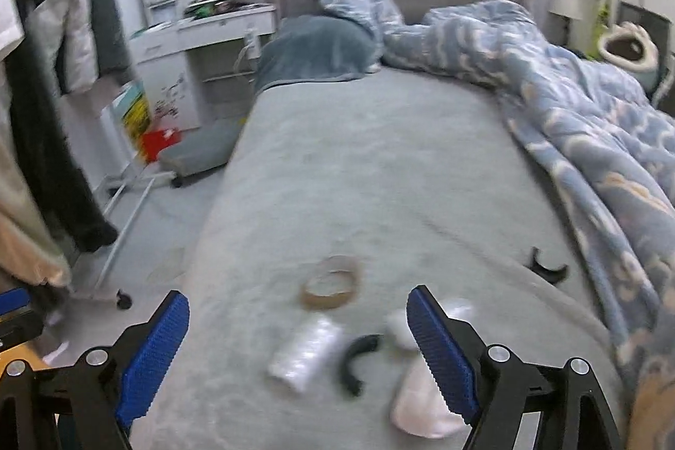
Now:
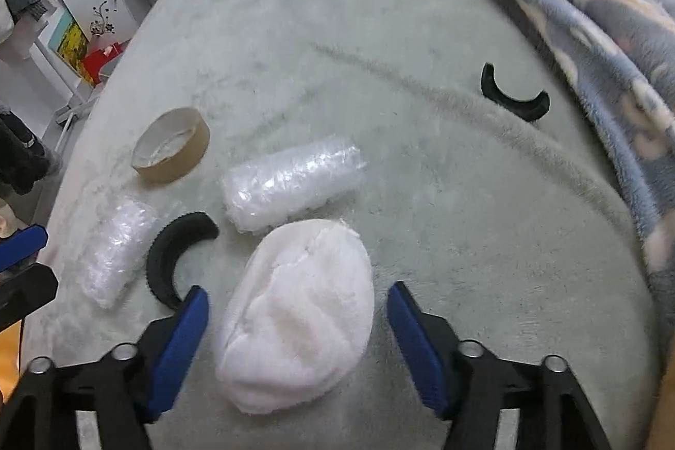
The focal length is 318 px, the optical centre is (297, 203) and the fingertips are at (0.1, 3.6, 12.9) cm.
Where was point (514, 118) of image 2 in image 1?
[547, 284]
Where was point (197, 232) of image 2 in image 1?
[367, 347]
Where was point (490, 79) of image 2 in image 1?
[535, 258]
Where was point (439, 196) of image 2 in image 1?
[507, 332]
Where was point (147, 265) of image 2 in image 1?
[333, 365]
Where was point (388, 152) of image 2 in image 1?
[478, 306]
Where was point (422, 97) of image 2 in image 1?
[495, 269]
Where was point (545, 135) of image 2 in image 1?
[564, 294]
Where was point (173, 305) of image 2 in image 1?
[354, 393]
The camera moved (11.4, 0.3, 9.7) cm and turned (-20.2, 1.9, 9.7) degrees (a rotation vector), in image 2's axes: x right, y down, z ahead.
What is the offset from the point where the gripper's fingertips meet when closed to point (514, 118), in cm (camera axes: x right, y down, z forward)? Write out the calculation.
Match in image 1: (547, 284)
Lens distortion: too large to triangulate
Depth by eye ≈ 15.6 cm
Right of the camera ≈ 13.3 cm
Down from the camera ≈ -5.2 cm
From the fingertips = (right, down, depth) − fingertips = (13.3, -5.2, 15.6) − (0.1, 3.6, 12.9) = (13.2, -8.8, 2.7) cm
If I closed now, would that point be between the fingertips? no
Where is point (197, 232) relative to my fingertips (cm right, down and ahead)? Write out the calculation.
Match in image 1: (367, 347)
Lens distortion: too large to triangulate
Depth by eye ≈ 15.9 cm
Right of the camera ≈ -5.2 cm
Down from the camera ≈ 1.5 cm
From the fingertips = (right, down, depth) − fingertips = (-5.2, 1.5, 15.9) − (0.1, 3.6, 12.9) = (-5.3, -2.1, 3.0) cm
If I closed now, would that point be between the fingertips? no
